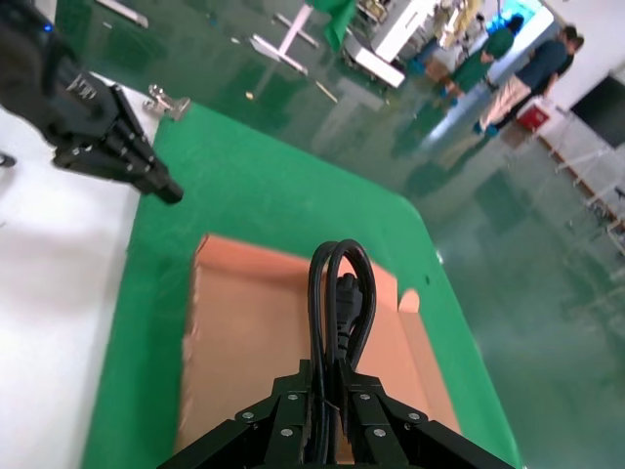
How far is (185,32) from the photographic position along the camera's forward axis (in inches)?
101.86

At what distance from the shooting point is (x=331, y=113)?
9.600 feet

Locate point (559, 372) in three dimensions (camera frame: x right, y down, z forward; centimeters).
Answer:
(136.2, 75.9, 210.7)

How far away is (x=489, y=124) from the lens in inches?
196.34

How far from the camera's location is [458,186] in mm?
3210

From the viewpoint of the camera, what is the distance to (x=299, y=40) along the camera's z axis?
3.633 meters

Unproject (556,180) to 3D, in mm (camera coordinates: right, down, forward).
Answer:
(3157, -735, 4954)

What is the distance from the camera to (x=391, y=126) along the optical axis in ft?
11.029

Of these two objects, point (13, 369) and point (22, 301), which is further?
point (22, 301)

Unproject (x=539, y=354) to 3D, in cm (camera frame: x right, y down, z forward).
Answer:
(126.7, 66.3, 213.3)

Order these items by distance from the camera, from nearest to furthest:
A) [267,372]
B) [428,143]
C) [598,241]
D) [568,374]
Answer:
[267,372] → [568,374] → [428,143] → [598,241]

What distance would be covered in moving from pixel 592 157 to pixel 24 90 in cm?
641.2

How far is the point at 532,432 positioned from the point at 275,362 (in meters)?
1.756

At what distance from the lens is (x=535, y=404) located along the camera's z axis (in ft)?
5.938

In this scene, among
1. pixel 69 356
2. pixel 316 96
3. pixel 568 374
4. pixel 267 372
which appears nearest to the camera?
pixel 69 356

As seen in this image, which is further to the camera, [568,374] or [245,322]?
[568,374]

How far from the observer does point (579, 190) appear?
524.8cm

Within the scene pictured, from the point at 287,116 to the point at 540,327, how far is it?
207.9 centimetres

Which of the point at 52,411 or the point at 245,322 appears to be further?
the point at 245,322

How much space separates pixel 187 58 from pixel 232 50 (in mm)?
509

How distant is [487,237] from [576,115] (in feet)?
13.204

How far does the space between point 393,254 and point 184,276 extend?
400 millimetres

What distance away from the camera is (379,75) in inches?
151.22
